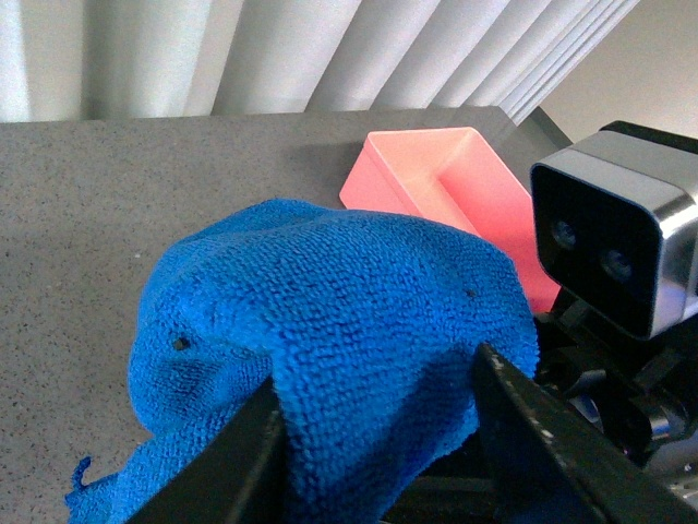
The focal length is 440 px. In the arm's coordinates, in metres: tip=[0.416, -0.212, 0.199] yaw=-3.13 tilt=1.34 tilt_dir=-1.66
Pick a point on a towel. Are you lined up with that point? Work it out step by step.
Towel: at (327, 296)
Where the gripper would land, going straight down: (386, 360)
Gap right in the image ≈ -0.021 m
Gap up in the image ≈ 0.000 m
Image right, in the arm's axes = (cos(yaw), sin(yaw)) = (cos(-3.13), sin(-3.13)) = (-1.000, -0.012)
Image up, in the arm's axes = (-sin(yaw), cos(yaw)) = (0.012, -1.000)
Move = gap right × image right + gap up × image up = -0.021 × (-1.000, -0.012) + 0.000 × (0.012, -1.000) = (0.021, 0.000) m
New position = tip + move = (0.416, -0.212) + (0.021, 0.000) = (0.437, -0.212) m
Distance to move = √(0.021² + 0.000²) = 0.021 m
Lined up (within 0.02 m)? 0.021 ≥ 0.02, so no
